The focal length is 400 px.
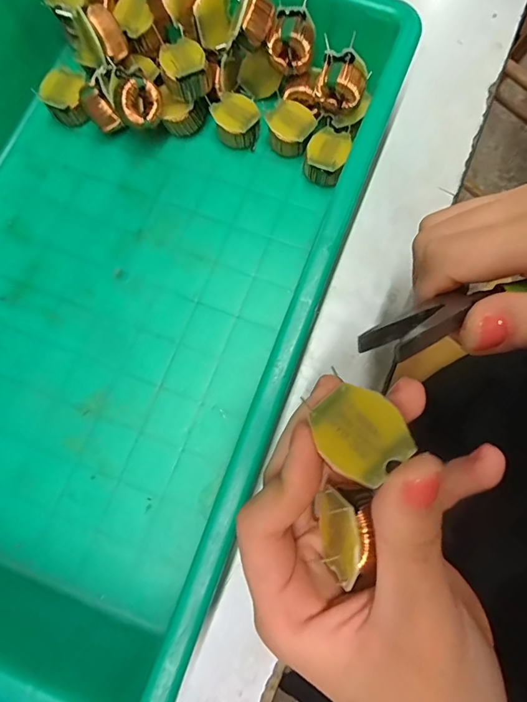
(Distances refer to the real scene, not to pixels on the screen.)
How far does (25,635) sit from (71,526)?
0.173 ft

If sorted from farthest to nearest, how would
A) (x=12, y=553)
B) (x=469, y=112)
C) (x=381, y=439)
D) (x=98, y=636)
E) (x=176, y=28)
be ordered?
(x=469, y=112)
(x=176, y=28)
(x=12, y=553)
(x=98, y=636)
(x=381, y=439)

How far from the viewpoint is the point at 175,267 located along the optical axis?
0.813 feet

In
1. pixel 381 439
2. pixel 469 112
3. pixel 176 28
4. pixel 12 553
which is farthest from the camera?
pixel 469 112

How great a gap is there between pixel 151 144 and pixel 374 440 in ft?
0.80

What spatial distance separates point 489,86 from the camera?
0.912 feet

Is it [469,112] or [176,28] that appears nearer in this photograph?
[176,28]

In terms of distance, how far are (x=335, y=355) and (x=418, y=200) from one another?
11.9 cm

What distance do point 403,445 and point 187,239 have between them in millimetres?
190

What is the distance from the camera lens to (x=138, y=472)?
0.723 ft

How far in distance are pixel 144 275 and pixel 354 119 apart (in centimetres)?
16.4

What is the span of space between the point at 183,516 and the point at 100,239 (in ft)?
0.57

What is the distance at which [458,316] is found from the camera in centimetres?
12.9

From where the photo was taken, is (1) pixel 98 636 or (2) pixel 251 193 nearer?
(1) pixel 98 636

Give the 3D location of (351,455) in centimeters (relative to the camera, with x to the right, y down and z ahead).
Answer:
(2.6, 3.1, 11.7)

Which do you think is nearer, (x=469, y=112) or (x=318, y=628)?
(x=318, y=628)

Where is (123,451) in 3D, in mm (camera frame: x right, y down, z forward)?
(-78, 56, 223)

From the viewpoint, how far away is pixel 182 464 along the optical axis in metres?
0.22

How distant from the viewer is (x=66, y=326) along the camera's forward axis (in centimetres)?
24.0

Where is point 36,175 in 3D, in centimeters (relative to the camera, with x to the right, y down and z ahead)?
(-14.9, -11.5, 26.1)

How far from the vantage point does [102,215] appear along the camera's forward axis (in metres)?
0.26

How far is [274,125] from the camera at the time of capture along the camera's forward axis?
0.819ft

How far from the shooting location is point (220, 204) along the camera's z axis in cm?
25.8
